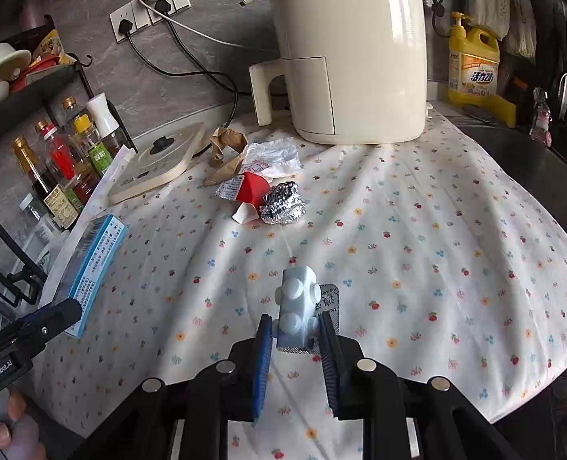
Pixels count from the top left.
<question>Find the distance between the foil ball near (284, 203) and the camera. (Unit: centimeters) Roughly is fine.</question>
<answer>22 cm</answer>
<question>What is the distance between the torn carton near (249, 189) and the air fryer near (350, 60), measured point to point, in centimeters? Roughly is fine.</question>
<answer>19 cm</answer>
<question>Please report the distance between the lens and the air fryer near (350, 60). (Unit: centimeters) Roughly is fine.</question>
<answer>23 cm</answer>
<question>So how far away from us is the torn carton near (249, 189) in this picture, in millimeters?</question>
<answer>247 mm</answer>
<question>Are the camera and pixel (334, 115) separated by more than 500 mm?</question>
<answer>no</answer>
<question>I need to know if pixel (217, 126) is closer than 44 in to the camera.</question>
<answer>yes</answer>
